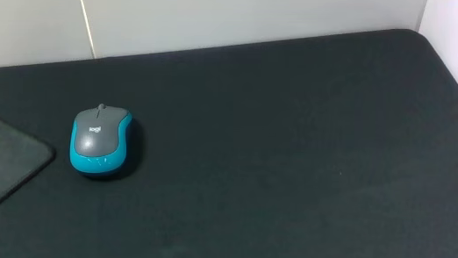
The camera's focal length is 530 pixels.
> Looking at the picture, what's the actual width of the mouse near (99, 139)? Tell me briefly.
For the mouse near (99, 139), the width is 2.1 in.
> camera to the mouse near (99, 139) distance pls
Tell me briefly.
Looking through the camera, the mouse near (99, 139) is about 19.5 in away.
